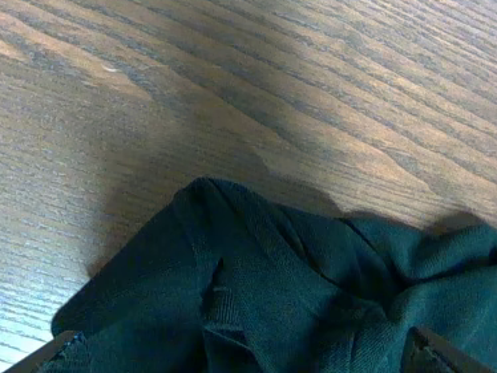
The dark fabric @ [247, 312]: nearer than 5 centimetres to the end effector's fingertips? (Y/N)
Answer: N.
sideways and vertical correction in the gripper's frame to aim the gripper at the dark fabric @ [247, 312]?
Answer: Right 0.5 centimetres; down 5.8 centimetres.
